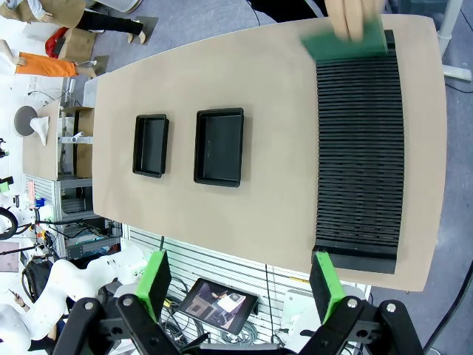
The estimated length of the ESD trays is 19.1 cm.
The ESD trays has a depth from the camera of 68.0 cm.
